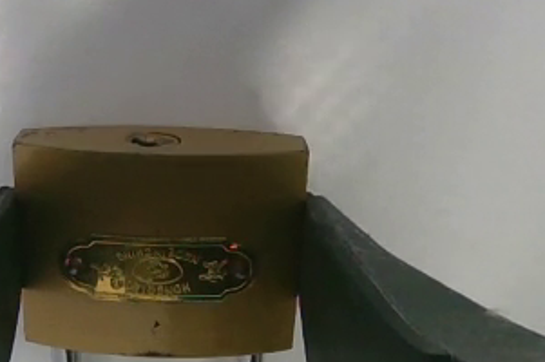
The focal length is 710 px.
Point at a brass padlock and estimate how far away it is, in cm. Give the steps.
Location: (158, 192)
Opposite edges: (161, 129), (161, 355)
Size in the image = 355 − 129 = 226 px
Real size ≈ 4.5 cm
Depth = focal length × real size / size in the image = 710 × 4.5 / 226 = 14.1 cm
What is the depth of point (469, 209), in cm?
16.8
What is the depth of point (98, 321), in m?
0.14
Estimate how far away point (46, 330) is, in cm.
14.4
